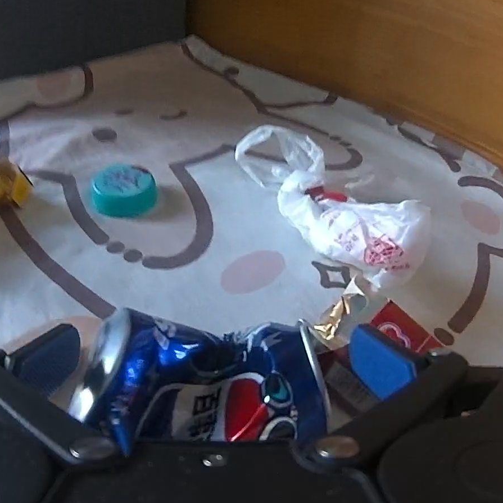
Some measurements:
To tow the teal cap at pixel 123,191 closer to the centre of the photo, which side of it should the rope be tied to, left or right? Format: JSON -> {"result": "right"}
From the camera's view, which side of the teal cap at pixel 123,191 should I push, right or left, to slide it toward the red packet at pixel 407,329? Format: JSON -> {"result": "left"}
Which of the teal cap at pixel 123,191 or the red packet at pixel 407,329 could the wrist camera touch with a longer straight move? Format: JSON -> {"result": "the teal cap"}
